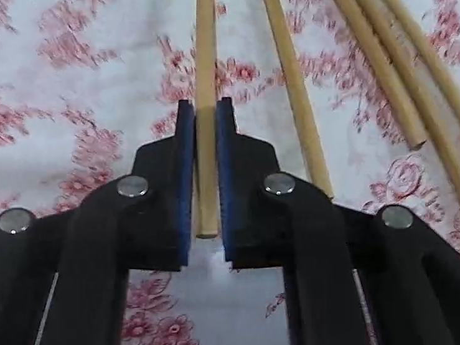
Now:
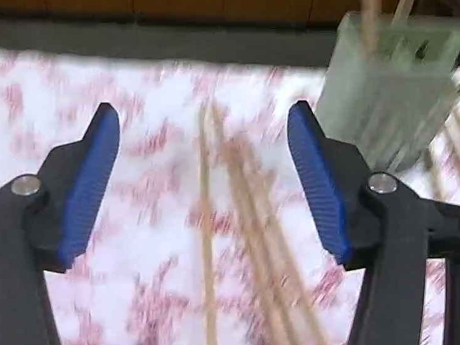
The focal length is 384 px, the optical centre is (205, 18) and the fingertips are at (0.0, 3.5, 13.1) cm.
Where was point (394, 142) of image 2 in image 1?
out of view
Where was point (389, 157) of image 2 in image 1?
out of view
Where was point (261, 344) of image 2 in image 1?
[383, 128]
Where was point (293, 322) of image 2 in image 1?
[419, 88]
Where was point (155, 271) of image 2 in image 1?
[196, 21]
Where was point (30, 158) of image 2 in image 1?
out of view
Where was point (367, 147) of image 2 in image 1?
out of view
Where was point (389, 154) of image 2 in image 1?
out of view
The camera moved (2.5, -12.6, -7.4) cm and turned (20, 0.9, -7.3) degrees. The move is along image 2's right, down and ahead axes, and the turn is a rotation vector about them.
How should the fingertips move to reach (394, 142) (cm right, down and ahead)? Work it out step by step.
In image 1: out of view, so can't triangulate
Estimated depth ~ 29.9 cm
Right of the camera ~ 16.9 cm
Down from the camera ~ 11.1 cm
Offset = (right, down, depth) - fingertips = (16.9, 11.1, 29.9) - (0.0, 3.5, 13.1) = (16.9, 7.6, 16.8) cm
If I closed now, would that point be between the fingertips? no
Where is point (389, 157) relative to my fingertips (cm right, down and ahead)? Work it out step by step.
In image 1: out of view, so can't triangulate
Estimated depth ~ 31.3 cm
Right of the camera ~ 17.3 cm
Down from the camera ~ 13.1 cm
Offset = (right, down, depth) - fingertips = (17.3, 13.1, 31.3) - (0.0, 3.5, 13.1) = (17.3, 9.6, 18.2) cm
If I closed now, would that point be between the fingertips? no
